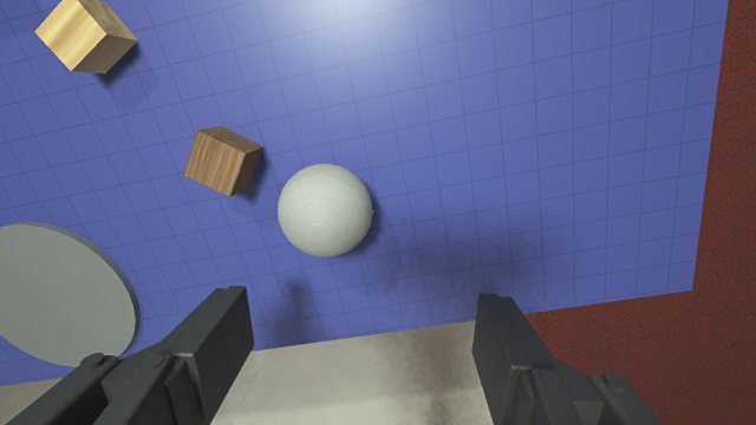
Along where the gripper points, the separation between its tips and the cube at (222, 159) is 1.3 in.
Along where the gripper points, the separation between its tips and the ball is 0.6 in.
Along where the gripper points, the separation between its tips and the block at (86, 36) is 1.5 in.
Along where the gripper points, the separation between its tips and the coaster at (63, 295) is 2.0 in.
